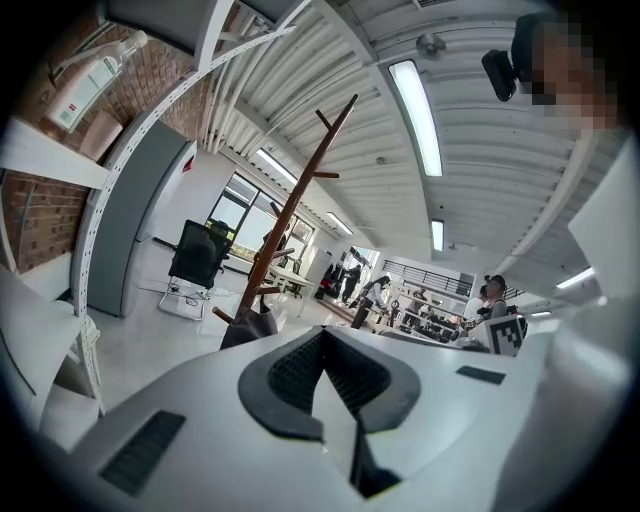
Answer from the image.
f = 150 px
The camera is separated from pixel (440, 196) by 77.9 in.
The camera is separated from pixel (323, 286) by 203.8 in.
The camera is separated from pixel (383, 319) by 121.2 in.
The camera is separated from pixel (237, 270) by 151.9 in.
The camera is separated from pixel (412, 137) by 49.4 in.
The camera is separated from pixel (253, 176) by 152.5 in.
